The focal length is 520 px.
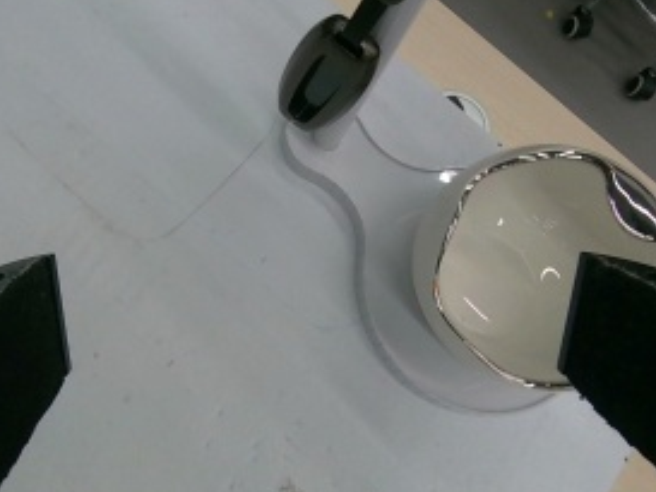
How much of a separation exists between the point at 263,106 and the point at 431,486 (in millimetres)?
270

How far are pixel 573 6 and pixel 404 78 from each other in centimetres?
119.2

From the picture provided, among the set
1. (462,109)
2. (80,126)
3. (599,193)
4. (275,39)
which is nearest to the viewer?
(599,193)

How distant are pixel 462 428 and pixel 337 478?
0.290ft

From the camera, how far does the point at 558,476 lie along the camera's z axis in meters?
0.35

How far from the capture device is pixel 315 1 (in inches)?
15.61

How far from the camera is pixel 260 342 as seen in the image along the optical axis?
32.5 centimetres

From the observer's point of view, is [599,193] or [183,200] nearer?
[599,193]

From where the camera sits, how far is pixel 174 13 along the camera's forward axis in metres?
0.36

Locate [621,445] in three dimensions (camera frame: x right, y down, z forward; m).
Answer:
(0.191, 0.132, 0.369)

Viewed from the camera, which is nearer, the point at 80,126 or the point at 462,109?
the point at 80,126

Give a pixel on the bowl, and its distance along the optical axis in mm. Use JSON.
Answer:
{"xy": [529, 265], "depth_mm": 367}

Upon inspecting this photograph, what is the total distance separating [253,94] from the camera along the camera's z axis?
0.36 metres

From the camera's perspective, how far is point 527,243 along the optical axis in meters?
0.37

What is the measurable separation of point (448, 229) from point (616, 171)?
90 millimetres

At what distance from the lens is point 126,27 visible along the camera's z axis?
351mm

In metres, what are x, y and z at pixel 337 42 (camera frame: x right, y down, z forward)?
(0.003, -0.088, 0.229)

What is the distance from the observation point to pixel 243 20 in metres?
0.38
